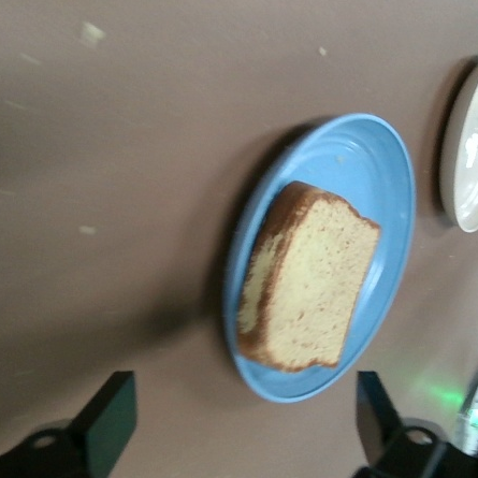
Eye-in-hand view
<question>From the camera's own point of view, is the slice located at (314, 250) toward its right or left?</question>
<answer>Right.</answer>
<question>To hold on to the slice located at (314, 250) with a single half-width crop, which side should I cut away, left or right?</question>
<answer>Left.</answer>
